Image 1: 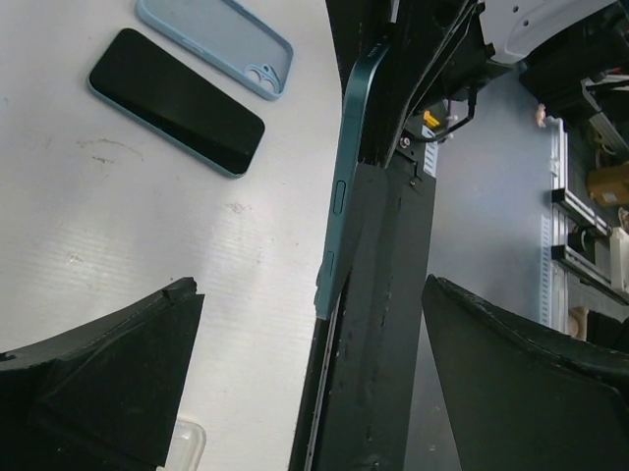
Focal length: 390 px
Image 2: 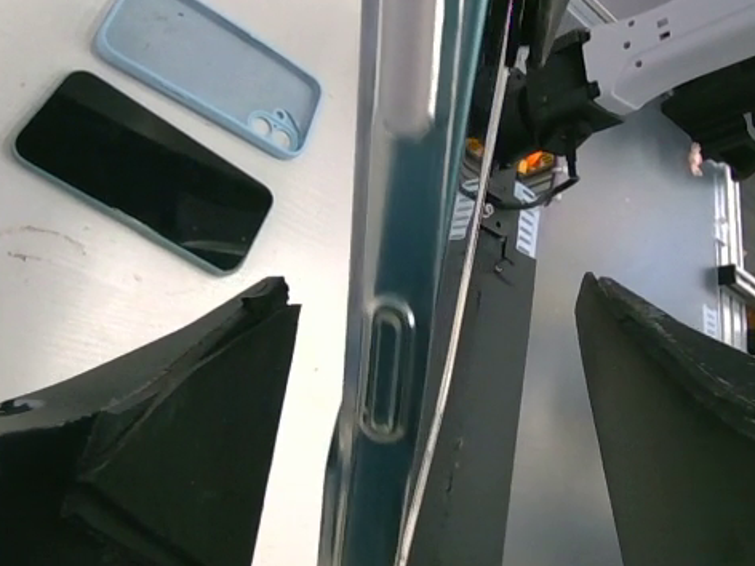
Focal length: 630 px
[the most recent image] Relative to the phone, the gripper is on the right.
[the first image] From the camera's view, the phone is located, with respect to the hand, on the left.
